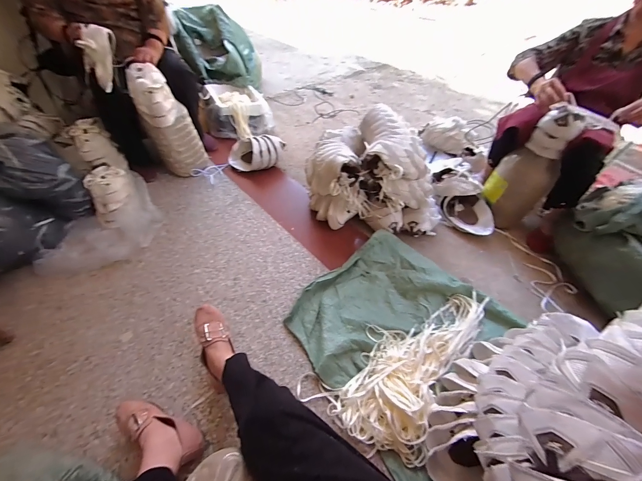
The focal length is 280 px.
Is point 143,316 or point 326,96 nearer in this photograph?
point 143,316

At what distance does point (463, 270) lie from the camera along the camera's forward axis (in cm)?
116.2

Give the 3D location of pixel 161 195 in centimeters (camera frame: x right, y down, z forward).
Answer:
(-69.8, -19.9, 122.8)

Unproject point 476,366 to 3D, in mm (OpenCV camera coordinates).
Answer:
(403, 326, 728)

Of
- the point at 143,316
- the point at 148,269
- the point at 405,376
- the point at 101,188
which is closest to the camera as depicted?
the point at 405,376

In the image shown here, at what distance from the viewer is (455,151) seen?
5.270ft

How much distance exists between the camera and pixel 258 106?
1541mm

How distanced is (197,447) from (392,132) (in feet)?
3.466

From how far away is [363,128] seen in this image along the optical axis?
1.125 meters

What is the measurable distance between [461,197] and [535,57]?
24.44 inches

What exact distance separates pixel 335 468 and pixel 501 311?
752 millimetres

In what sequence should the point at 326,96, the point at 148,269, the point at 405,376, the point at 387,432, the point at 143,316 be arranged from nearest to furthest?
the point at 387,432, the point at 405,376, the point at 143,316, the point at 148,269, the point at 326,96

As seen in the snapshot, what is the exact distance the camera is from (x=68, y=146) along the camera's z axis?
55.15 inches

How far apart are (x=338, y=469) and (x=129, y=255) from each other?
1032 millimetres

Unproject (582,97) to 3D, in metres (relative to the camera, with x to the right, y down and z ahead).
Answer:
(1.179, -0.645, 1.265)

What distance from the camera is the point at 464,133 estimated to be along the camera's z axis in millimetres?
1553

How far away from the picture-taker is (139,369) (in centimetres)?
82.4

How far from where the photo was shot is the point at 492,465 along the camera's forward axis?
0.511 metres

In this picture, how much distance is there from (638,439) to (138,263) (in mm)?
1293

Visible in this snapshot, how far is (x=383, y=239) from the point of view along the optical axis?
1044 mm

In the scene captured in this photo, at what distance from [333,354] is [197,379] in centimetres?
40.0

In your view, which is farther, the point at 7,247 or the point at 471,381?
the point at 7,247

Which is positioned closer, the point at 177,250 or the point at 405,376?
the point at 405,376
